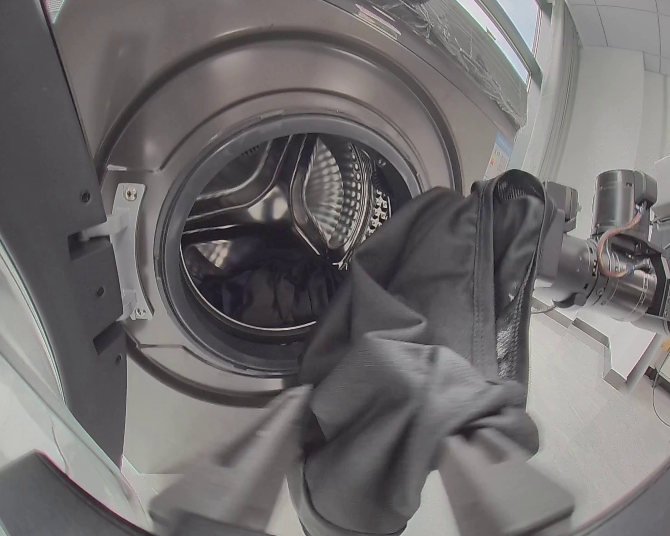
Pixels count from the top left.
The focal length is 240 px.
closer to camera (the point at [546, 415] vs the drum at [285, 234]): drum at [285, 234]
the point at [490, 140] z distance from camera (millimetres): 273
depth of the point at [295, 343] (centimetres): 35.8
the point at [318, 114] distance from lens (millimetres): 184
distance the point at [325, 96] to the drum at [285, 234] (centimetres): 35.8
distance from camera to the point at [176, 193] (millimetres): 168
